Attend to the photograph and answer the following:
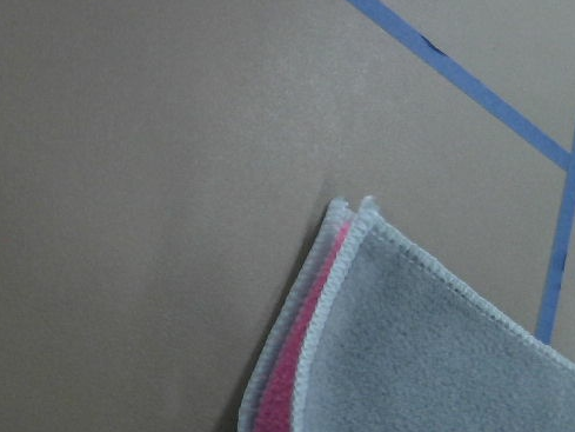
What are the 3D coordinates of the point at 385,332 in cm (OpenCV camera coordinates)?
(3.4, 4.0, 19.1)

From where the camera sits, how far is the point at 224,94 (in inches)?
7.06

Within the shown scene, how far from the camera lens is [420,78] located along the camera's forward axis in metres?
0.224

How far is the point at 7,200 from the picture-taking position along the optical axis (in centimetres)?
14.2

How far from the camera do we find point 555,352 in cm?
23.3

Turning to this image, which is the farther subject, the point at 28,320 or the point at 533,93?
the point at 533,93

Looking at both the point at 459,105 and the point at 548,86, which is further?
the point at 548,86

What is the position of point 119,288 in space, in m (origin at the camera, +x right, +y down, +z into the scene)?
(-0.048, 0.021, 0.153)

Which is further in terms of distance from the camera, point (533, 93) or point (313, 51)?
point (533, 93)

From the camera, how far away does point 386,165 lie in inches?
8.18

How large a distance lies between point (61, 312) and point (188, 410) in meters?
0.046

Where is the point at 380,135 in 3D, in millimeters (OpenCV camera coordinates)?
(35, -30, 209)

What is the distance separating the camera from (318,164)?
0.193m

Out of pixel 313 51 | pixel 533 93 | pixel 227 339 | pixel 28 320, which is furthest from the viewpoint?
pixel 533 93

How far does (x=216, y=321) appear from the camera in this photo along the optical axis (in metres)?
0.166

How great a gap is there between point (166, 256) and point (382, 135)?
9.7 cm

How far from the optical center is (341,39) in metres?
0.207

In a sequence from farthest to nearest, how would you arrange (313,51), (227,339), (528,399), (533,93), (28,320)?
(533,93)
(528,399)
(313,51)
(227,339)
(28,320)

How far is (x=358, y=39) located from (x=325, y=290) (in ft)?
0.323

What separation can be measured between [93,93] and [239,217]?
58mm

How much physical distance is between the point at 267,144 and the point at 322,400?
0.281 ft

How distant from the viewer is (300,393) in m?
0.167

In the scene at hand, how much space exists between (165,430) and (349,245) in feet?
0.273
